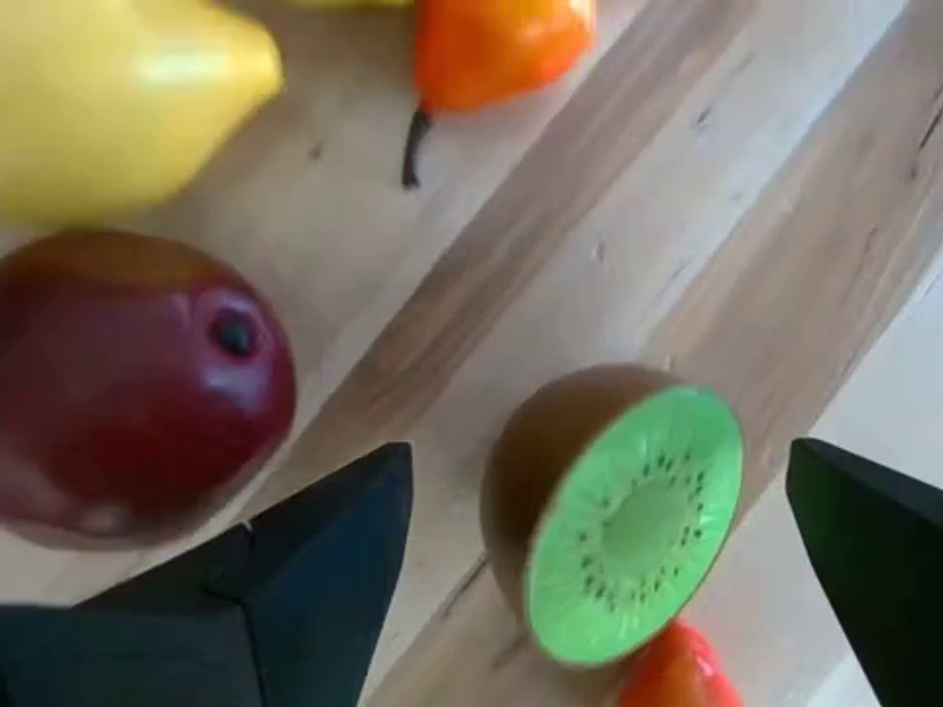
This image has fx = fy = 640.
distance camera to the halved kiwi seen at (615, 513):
10 centimetres
